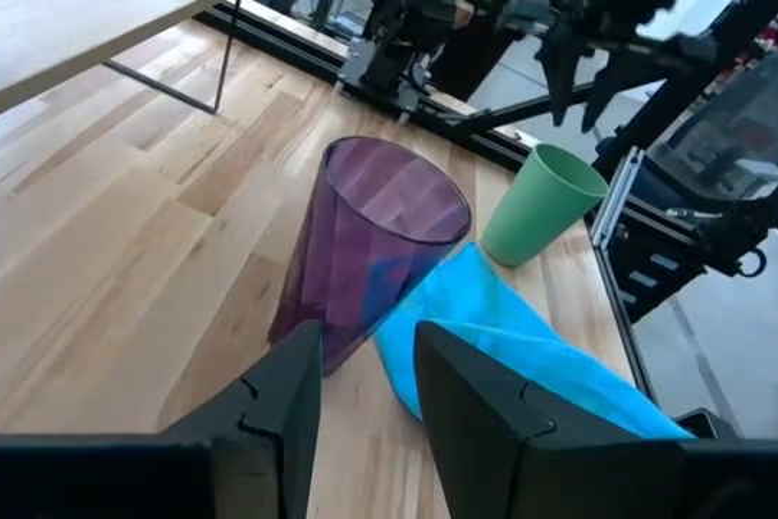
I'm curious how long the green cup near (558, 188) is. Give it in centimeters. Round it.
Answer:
Roughly 14 centimeters.
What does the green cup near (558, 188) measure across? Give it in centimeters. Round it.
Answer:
Roughly 7 centimeters.
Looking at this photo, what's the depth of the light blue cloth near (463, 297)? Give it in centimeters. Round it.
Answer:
Roughly 45 centimeters.
